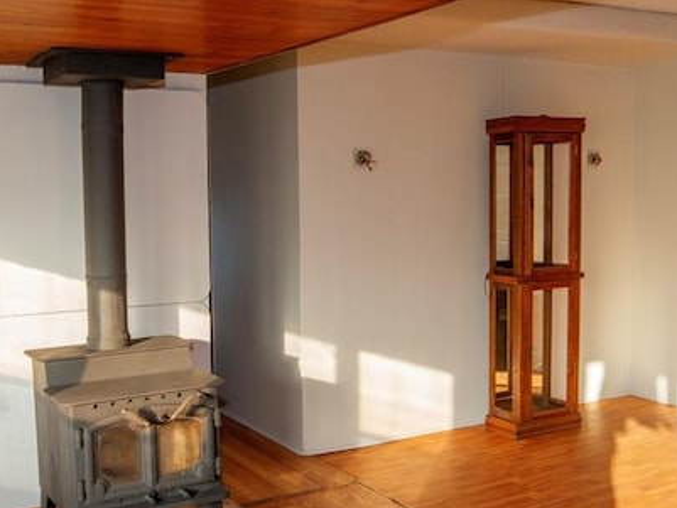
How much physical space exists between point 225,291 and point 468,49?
211 cm

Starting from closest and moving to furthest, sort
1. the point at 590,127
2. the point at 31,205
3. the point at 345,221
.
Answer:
the point at 31,205 → the point at 345,221 → the point at 590,127

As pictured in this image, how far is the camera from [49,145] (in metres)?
3.49

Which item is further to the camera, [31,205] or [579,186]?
[579,186]

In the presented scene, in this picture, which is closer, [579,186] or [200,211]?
[200,211]

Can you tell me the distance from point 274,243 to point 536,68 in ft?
6.67

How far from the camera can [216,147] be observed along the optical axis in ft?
18.7

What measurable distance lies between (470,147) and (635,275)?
1735mm

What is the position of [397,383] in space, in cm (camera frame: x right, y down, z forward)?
(34, 76, 517)

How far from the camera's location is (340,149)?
16.1 ft

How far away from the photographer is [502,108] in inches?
217

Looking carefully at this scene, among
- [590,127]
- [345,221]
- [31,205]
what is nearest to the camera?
[31,205]

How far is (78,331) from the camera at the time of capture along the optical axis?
11.7 feet

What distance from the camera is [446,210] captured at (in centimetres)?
531

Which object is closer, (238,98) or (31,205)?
(31,205)

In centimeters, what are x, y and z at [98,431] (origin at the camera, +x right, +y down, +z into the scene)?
(-78, 58, 285)

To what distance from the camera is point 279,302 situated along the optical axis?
16.6 ft

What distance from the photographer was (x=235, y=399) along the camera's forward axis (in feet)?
18.5

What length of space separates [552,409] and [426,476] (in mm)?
1248

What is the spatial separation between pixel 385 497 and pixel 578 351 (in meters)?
1.86

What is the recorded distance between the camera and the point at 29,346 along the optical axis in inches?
137

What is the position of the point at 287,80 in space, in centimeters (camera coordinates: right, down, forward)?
(-28, -95, 483)

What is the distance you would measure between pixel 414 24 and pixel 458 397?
90.9 inches
